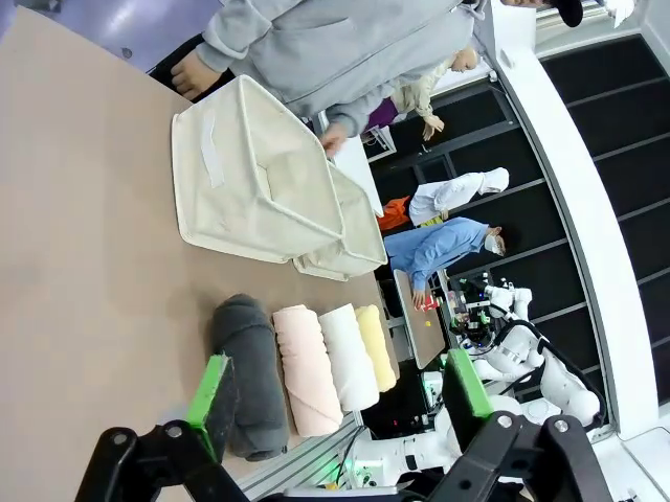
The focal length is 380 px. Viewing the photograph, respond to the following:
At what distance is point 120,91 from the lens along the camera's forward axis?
43.2 cm

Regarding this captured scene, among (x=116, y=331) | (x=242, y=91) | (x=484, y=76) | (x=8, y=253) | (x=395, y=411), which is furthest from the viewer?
(x=484, y=76)

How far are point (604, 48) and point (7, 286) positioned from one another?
5.15 meters

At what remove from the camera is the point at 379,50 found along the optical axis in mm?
740

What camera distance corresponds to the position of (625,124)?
3.08m

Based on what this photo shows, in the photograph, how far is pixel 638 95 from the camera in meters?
3.00

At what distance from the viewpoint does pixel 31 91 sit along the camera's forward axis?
0.29 meters

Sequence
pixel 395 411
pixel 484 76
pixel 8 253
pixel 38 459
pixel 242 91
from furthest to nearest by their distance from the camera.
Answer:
pixel 484 76
pixel 395 411
pixel 242 91
pixel 8 253
pixel 38 459

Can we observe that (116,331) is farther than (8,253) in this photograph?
Yes

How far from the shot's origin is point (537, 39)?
3375 mm

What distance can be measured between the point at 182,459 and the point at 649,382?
4427mm

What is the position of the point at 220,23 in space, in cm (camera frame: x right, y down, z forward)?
(-20.5, -42.0, 57.2)

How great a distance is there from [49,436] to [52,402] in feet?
0.10

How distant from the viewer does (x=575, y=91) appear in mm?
3326

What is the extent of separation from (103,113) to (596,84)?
15.214ft

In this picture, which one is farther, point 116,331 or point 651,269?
point 651,269

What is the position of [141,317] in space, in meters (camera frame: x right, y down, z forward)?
(-0.212, 0.067, 0.379)

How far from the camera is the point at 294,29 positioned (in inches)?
25.59

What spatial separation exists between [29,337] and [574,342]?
14.271ft

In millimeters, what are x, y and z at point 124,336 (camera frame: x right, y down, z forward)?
(-219, 83, 348)

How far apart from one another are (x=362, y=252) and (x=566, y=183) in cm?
337.4

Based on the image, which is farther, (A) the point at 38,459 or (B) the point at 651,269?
(B) the point at 651,269

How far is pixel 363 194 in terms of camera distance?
3.335 feet
